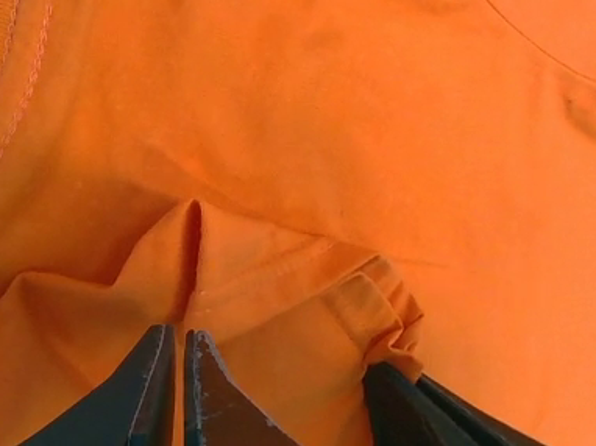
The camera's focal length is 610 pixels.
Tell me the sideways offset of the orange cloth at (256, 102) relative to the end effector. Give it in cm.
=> right 2.3
